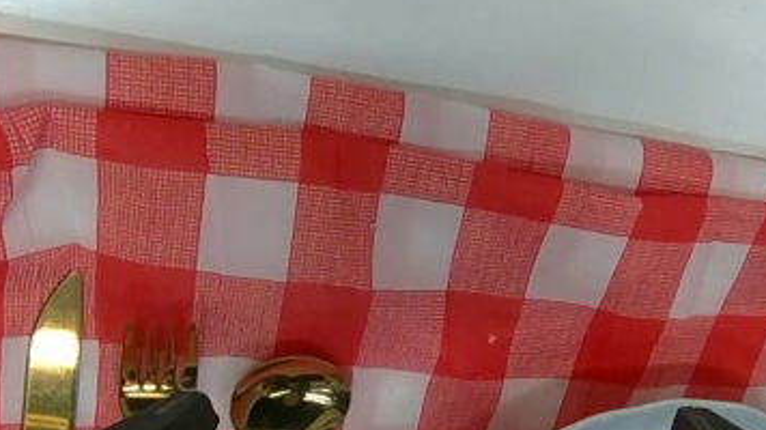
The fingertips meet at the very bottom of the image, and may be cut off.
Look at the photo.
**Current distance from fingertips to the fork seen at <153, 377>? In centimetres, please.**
15.1

